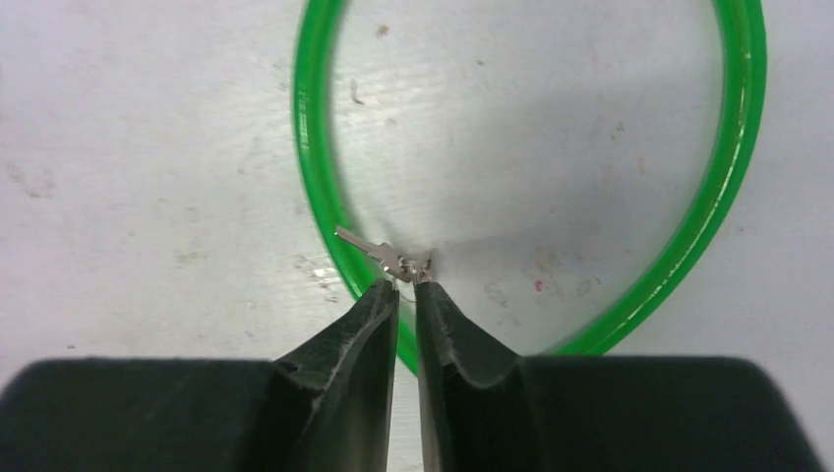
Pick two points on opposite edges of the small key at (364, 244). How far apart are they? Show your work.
True span ≈ 4.0 cm
Edges: (336, 227), (411, 272)
Span in the image = √((411 − 336)² + (272 − 227)²) = 87 px
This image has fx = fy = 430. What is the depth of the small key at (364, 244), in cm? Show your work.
Depth = focal length × true span / span in the image = 430 × 4.0 / 87 = 19.8 cm
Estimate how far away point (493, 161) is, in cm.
18.5
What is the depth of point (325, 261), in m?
0.21
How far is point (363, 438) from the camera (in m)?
0.09
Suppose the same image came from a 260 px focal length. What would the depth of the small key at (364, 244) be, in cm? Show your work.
Depth = focal length × true span / span in the image = 260 × 4.0 / 87 = 12.0 cm
